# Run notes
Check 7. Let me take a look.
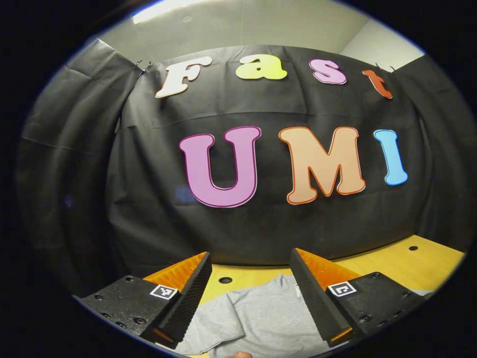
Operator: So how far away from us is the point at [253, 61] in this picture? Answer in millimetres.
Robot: Relative to the camera, the point at [253, 61] sits at a depth of 589 mm.
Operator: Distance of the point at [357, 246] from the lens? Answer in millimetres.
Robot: In camera coordinates, the point at [357, 246] has a depth of 428 mm.
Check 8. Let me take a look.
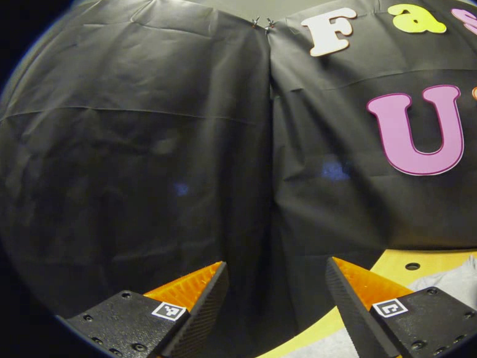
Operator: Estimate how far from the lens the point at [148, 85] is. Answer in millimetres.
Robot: The camera sees the point at [148, 85] at a depth of 424 mm.
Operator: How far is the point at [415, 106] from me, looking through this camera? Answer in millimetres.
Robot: The estimated depth of the point at [415, 106] from the camera is 387 mm.
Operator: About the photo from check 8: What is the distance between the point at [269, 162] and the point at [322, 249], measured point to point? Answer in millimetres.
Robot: The real-world distance between the point at [269, 162] and the point at [322, 249] is approximately 444 mm.
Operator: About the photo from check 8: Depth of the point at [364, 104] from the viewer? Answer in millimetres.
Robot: Relative to the camera, the point at [364, 104] sits at a depth of 532 mm.
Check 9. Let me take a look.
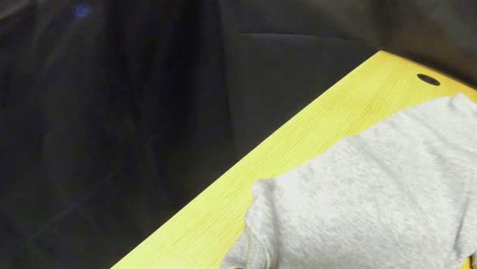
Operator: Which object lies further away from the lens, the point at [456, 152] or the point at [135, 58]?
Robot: In this photo, of the point at [456, 152] and the point at [135, 58], the more distant one is the point at [135, 58].
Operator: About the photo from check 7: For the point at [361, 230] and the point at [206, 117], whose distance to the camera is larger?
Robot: In terms of distance to the camera, between the point at [361, 230] and the point at [206, 117] the larger belongs to the point at [206, 117].
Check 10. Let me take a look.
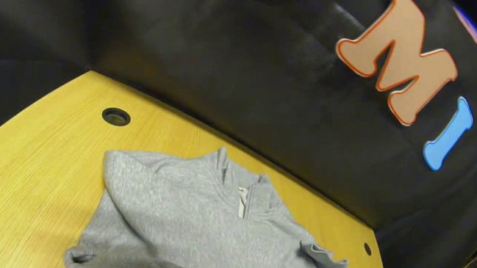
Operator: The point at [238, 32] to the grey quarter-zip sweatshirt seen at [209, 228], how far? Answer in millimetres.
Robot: The real-world distance between the point at [238, 32] and the grey quarter-zip sweatshirt seen at [209, 228] is approximately 380 mm.
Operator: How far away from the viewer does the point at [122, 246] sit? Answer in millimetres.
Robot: The range from the camera to the point at [122, 246] is 198 mm.
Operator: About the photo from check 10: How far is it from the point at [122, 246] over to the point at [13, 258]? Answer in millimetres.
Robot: Going straight from the point at [122, 246] to the point at [13, 258] covers 125 mm.
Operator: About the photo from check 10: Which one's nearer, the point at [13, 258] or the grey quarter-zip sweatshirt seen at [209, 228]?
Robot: When the point at [13, 258] and the grey quarter-zip sweatshirt seen at [209, 228] are compared by distance to the camera, the closer is the point at [13, 258].
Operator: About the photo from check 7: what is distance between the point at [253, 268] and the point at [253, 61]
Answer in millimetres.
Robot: Between the point at [253, 268] and the point at [253, 61], the distance is 1074 mm.
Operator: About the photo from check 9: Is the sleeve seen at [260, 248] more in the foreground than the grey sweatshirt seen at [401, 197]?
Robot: yes
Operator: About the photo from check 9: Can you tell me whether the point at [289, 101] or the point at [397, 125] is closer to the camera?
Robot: Between the point at [289, 101] and the point at [397, 125], the one that comes first in depth is the point at [397, 125].
